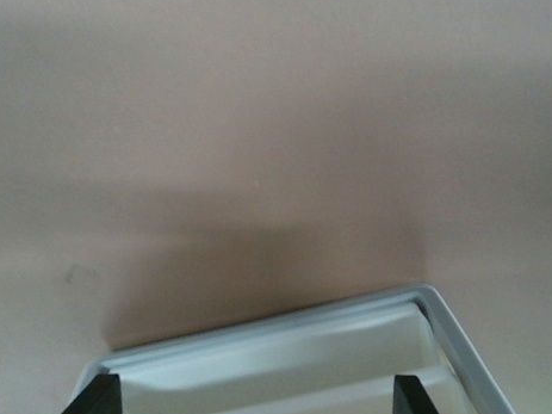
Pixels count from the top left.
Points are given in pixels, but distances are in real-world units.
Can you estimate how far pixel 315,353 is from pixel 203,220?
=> 0.138 meters
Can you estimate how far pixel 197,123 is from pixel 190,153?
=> 0.021 meters
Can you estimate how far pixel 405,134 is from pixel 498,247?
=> 0.124 meters
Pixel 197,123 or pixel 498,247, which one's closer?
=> pixel 197,123
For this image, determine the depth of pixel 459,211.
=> 0.335 meters
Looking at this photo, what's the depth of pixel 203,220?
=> 0.330 meters
